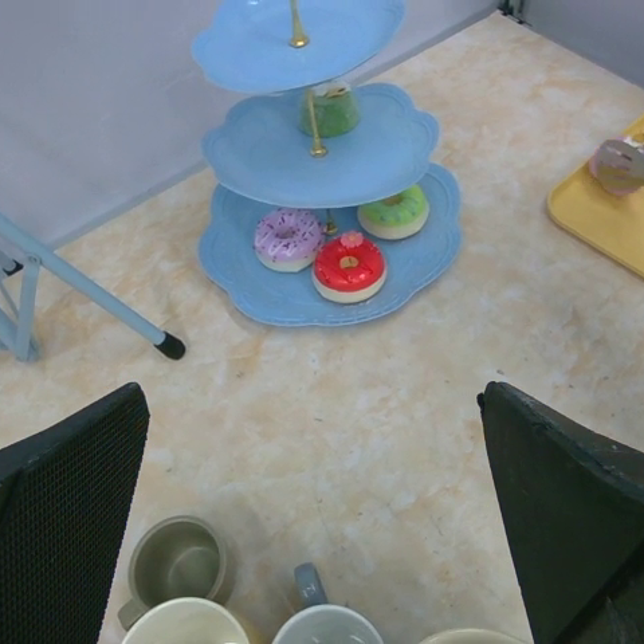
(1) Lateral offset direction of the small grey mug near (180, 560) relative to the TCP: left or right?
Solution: Left
